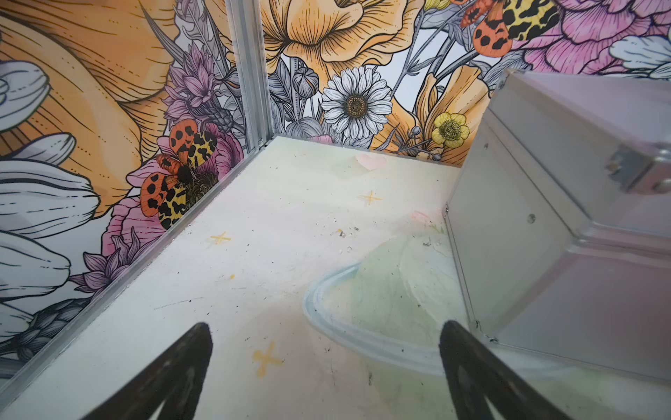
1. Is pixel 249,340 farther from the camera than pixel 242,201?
no
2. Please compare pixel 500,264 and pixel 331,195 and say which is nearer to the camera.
pixel 500,264
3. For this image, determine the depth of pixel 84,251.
~0.248 m
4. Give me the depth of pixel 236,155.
~0.470 m
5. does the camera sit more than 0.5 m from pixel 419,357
no
